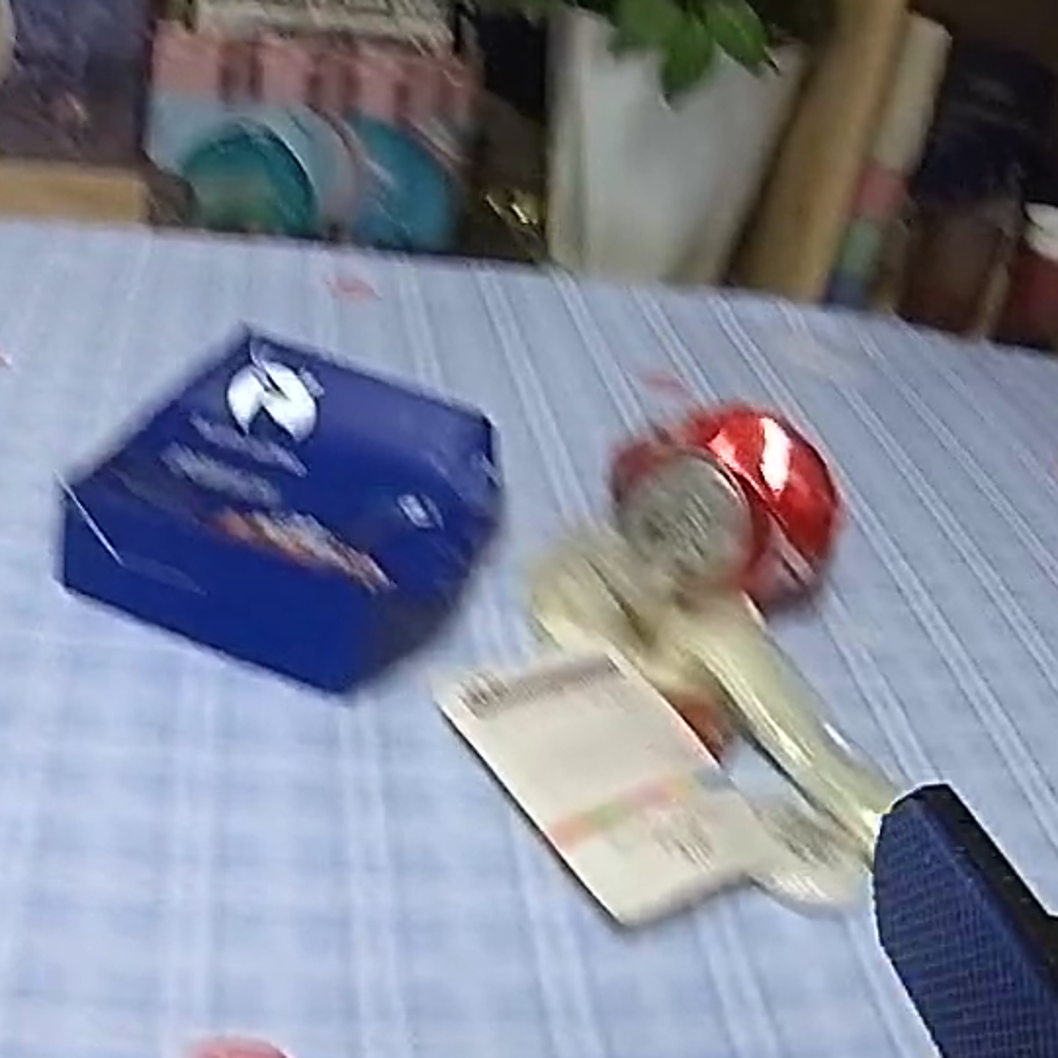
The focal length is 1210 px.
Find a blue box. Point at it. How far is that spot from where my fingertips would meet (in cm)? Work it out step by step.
Where the fingertips would meet: at (378, 768), depth: about 13.1 cm
Blue box: at (372, 491), depth: about 47.1 cm
Ahead = object depth - fingertip depth = 47.1 - 13.1 = 34.0 cm
Right of the fingertips: about -0.3 cm
Down from the fingertips: about -2.0 cm
Distance = sqrt(ahead^2 + right^2 + down^2) = sqrt(34.0^2 + (-0.3)^2 + (-2.0)^2) = 34.1 cm
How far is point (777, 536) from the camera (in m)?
0.43
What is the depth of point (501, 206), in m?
0.91
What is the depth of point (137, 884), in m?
0.31
